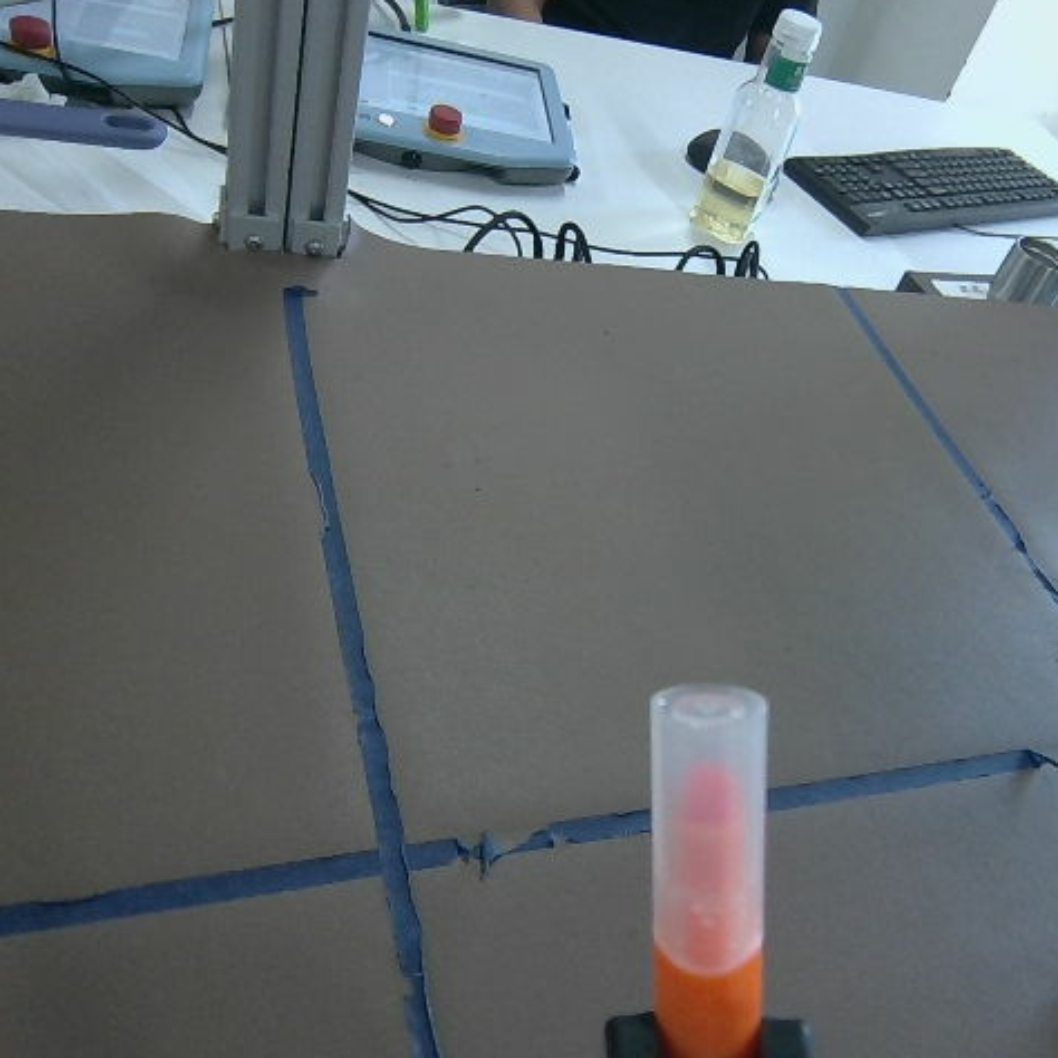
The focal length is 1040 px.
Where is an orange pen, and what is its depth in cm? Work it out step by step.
Position in the image: (708, 728)
Edge pixels: (655, 871), (762, 871)
Apparent span = 762 - 655 = 107 px
True span ≈ 1.5 cm
Distance = focal length * true span / apparent span = 1040 * 1.5 / 107 = 14.6 cm
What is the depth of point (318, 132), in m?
0.546
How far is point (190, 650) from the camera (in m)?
0.405
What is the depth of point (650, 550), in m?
0.523
